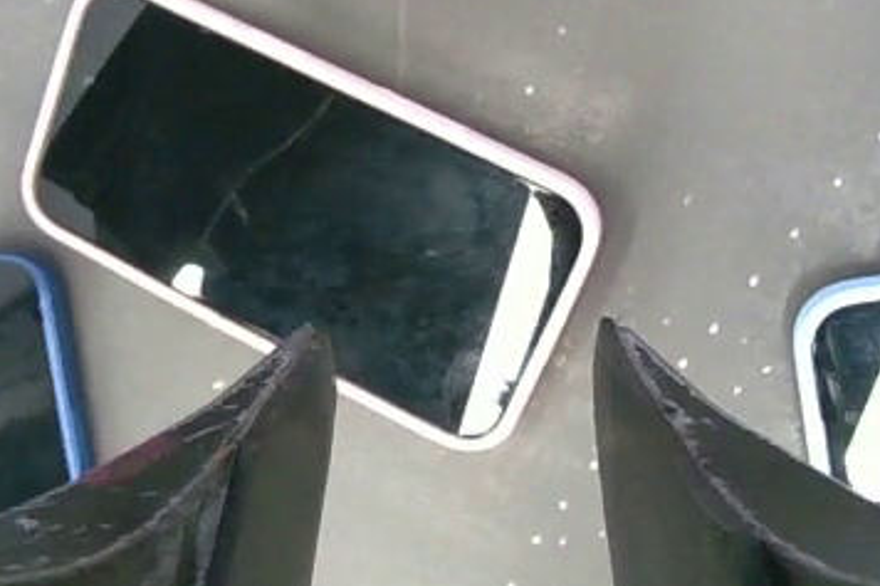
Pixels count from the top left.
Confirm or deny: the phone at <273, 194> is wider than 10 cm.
No.
